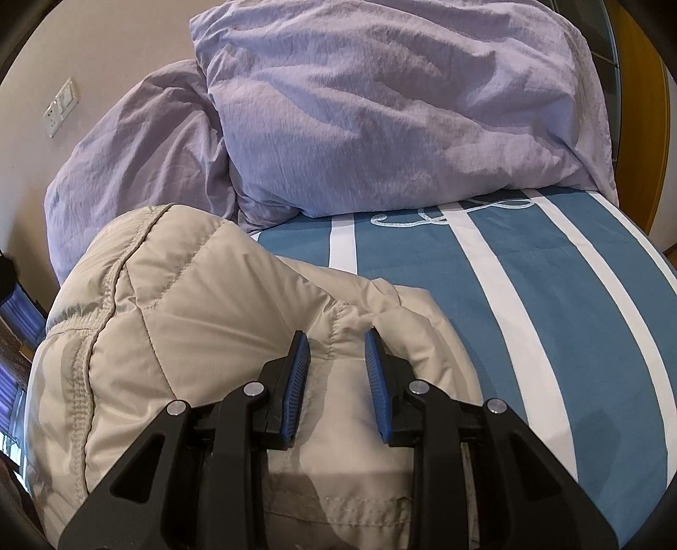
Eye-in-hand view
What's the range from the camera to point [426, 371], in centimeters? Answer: 9.3
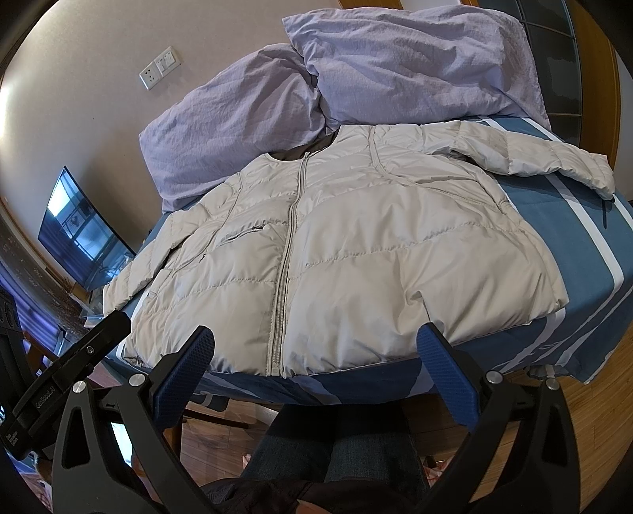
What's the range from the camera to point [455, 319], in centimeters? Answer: 15.0
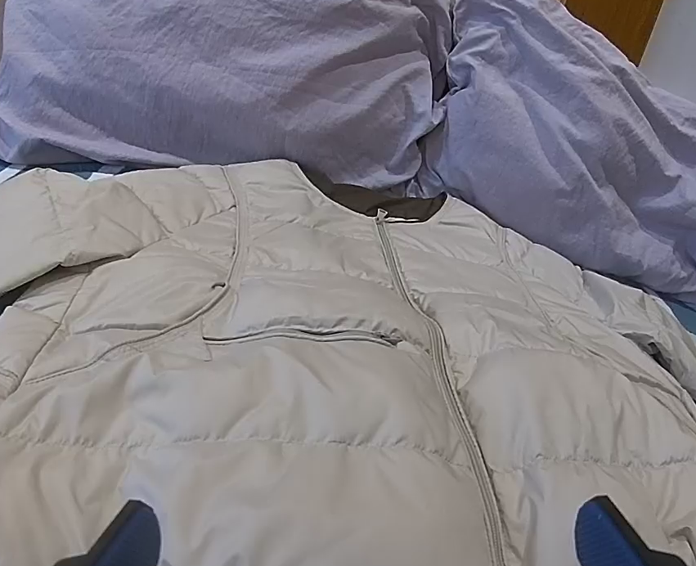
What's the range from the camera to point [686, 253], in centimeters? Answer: 66.9
